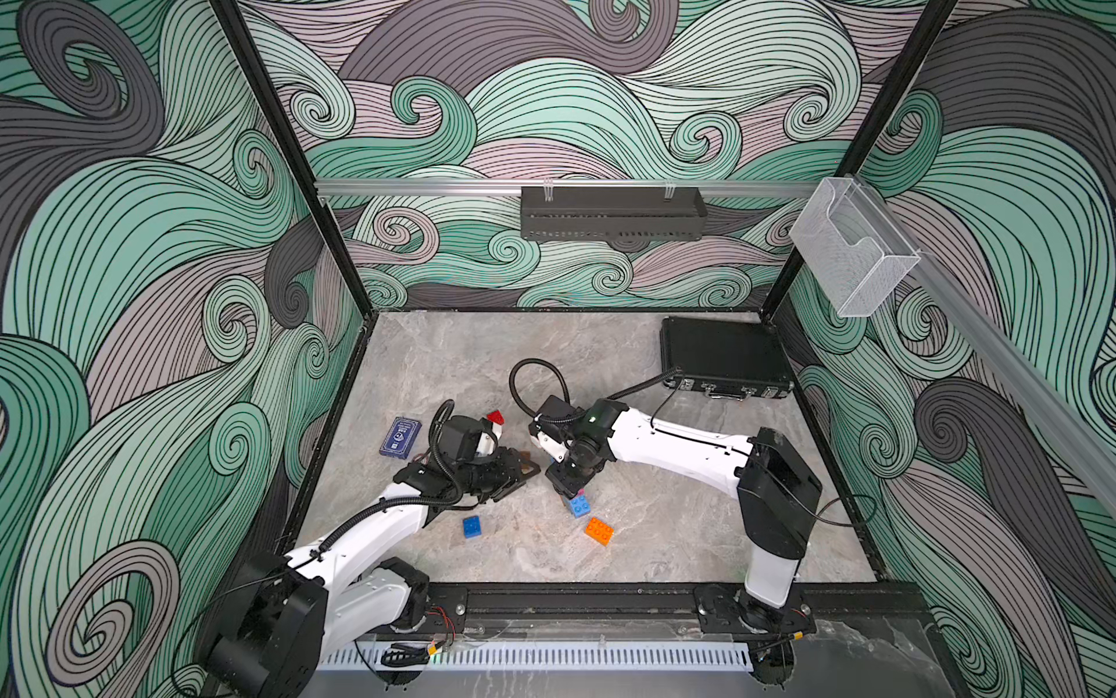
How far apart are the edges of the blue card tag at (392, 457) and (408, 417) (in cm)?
9.4
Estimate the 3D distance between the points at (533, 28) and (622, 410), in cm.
67.6
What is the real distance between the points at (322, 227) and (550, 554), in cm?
91.5
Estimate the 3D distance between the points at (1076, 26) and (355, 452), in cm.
135.8
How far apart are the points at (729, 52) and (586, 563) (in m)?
0.999
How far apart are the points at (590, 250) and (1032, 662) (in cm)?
105.2
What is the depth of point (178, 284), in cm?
64.6
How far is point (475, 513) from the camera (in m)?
0.865
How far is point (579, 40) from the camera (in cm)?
76.8
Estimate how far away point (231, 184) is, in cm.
75.3
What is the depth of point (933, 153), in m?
0.751
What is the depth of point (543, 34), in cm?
75.7
